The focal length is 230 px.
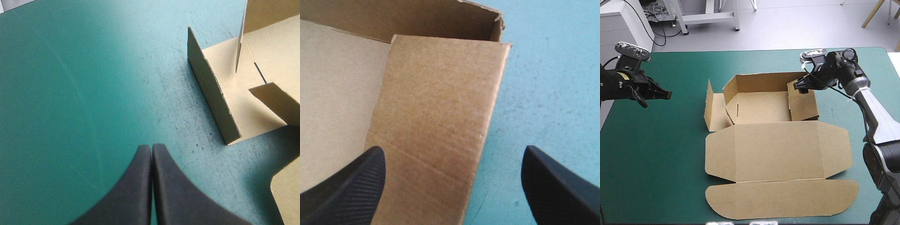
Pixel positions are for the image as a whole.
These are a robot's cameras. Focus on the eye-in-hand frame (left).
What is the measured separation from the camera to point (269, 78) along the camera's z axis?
410 mm

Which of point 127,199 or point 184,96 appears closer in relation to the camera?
point 127,199

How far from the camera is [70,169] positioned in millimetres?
418

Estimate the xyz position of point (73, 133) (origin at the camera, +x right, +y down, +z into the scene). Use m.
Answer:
(-0.140, 0.061, 0.438)

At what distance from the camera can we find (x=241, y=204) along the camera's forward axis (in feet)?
1.177

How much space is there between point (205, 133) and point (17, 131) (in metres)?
0.360

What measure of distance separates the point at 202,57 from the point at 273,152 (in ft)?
0.626

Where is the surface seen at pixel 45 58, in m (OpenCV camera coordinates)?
(-0.220, -0.092, 0.502)

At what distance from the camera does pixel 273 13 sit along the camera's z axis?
410 mm

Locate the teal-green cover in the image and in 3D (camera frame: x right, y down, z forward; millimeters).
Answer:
(71, 93), at (-154, -14, 465)

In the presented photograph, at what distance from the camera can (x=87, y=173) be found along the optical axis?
0.411 metres

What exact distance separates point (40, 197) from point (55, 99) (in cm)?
18.2

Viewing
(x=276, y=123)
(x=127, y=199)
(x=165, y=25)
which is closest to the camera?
(x=127, y=199)

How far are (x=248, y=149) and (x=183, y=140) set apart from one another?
0.342ft

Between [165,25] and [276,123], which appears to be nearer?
[276,123]

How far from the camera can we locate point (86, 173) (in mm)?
412

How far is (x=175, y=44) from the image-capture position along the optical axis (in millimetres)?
462

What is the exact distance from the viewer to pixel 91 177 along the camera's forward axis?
408mm
